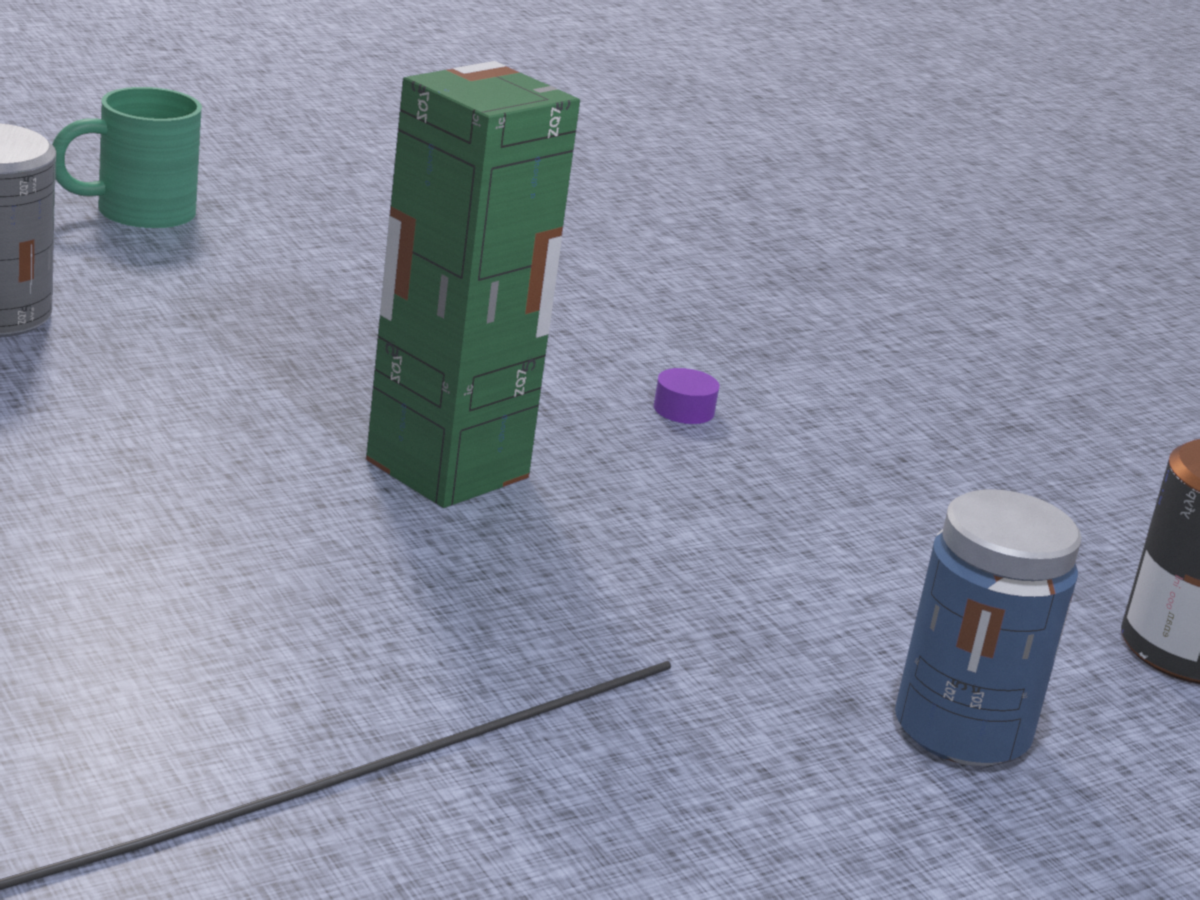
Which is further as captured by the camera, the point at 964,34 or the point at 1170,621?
the point at 964,34

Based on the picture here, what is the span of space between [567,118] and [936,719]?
35.9 cm

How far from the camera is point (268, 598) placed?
108.4 cm

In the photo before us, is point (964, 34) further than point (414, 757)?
Yes

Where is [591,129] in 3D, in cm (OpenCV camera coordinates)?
(-0.7, -26.0, 177.7)

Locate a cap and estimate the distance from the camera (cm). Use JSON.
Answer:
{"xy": [686, 396], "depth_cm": 131.2}

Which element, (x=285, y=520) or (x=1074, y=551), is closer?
(x=1074, y=551)

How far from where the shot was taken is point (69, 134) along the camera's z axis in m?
1.442

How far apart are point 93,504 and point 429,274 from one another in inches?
8.34

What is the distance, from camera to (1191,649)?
1.119m

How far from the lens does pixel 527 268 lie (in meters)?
1.155

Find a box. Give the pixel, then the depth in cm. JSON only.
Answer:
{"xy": [469, 278], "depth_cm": 112.5}

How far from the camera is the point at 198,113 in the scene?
146.5cm

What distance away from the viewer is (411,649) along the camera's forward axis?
3.479 feet

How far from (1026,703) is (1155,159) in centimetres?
100.3

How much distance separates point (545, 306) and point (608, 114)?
0.669 m

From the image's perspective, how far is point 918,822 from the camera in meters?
0.990

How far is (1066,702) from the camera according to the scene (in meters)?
1.098

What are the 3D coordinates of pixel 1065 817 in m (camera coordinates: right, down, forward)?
(0.214, 0.169, 1.009)
